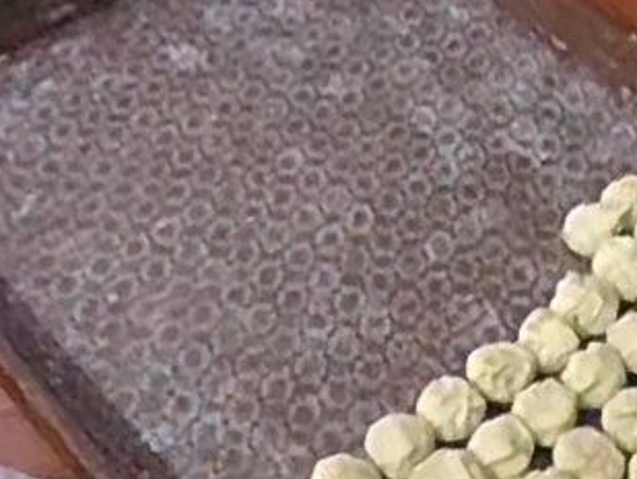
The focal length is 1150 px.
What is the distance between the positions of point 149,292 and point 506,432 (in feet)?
0.49

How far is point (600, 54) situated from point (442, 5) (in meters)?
0.08

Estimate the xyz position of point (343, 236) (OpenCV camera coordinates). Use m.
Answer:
(0.010, -0.001, 0.464)

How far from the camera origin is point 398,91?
51.6 cm

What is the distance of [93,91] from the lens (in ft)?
1.77

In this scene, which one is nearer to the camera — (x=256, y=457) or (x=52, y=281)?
(x=256, y=457)

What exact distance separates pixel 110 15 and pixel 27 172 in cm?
10.9

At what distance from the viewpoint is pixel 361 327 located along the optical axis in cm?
43.5

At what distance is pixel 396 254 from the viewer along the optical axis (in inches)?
17.86

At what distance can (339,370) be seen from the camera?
0.42 metres

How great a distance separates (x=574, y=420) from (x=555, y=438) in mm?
12

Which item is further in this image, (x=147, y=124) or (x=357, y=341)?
(x=147, y=124)

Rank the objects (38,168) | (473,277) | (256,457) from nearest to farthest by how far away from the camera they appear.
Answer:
1. (256,457)
2. (473,277)
3. (38,168)

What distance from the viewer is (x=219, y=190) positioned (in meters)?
0.49

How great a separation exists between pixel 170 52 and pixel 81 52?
0.134 ft

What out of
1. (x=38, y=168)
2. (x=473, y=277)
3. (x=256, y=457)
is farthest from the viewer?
(x=38, y=168)

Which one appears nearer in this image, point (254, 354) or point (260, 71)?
point (254, 354)

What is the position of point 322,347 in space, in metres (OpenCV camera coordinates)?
(0.002, 0.040, 0.428)

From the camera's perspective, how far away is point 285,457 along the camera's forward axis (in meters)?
0.40

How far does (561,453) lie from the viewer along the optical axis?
0.38 meters

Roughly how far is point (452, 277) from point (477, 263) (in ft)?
0.04

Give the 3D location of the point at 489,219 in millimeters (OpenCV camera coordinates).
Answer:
(69, -8, 465)

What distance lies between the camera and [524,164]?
0.48 meters
